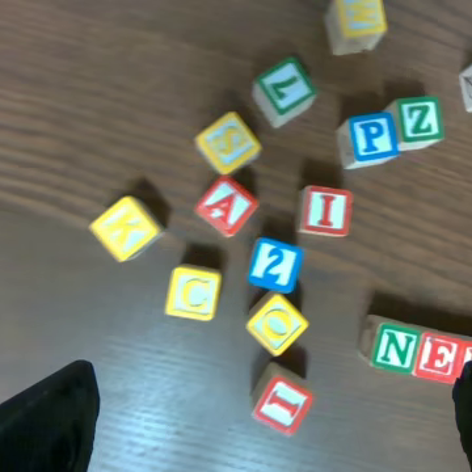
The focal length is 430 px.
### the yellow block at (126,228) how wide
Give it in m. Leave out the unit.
0.033

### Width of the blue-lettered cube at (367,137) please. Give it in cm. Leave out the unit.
3.8

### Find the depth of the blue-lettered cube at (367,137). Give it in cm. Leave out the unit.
27.9

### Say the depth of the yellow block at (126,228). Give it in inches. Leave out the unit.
10.3

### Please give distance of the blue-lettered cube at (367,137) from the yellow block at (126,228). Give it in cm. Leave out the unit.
16.4

